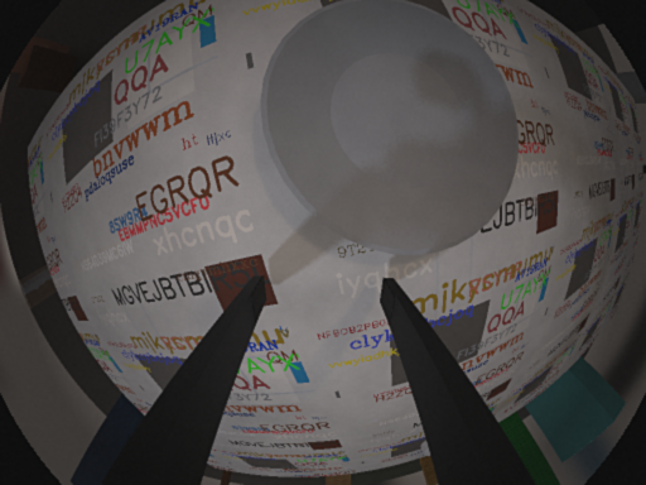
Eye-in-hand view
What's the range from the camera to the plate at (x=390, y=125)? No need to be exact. 11 cm
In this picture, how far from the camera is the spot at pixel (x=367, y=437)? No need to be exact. 21 cm
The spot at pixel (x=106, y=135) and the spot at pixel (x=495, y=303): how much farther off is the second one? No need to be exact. 5 cm
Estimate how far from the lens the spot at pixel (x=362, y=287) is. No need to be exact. 14 cm
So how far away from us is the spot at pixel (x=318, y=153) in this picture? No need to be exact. 10 cm
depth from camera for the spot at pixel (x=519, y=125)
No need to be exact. 11 cm
